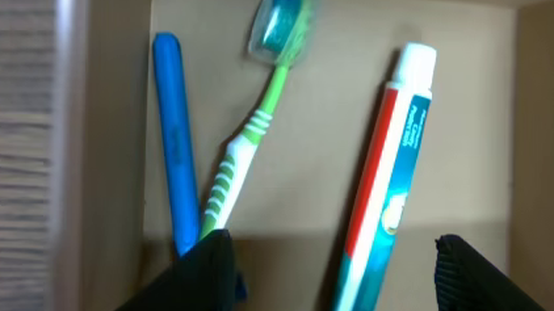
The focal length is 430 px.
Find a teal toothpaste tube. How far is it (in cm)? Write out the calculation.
Pixel: (403, 113)
Edges: (360, 185), (406, 197)
Span in pixels = √((406 − 360)² + (197 − 185)²) = 48 px
Real span ≈ 2.1 cm
Depth = focal length × real span ÷ span in pixels = 430 × 2.1 ÷ 48 = 18.8 cm
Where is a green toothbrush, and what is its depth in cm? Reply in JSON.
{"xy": [282, 20], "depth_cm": 17.5}
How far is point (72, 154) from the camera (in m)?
0.09
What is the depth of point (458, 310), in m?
0.08
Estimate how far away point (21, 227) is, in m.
0.17
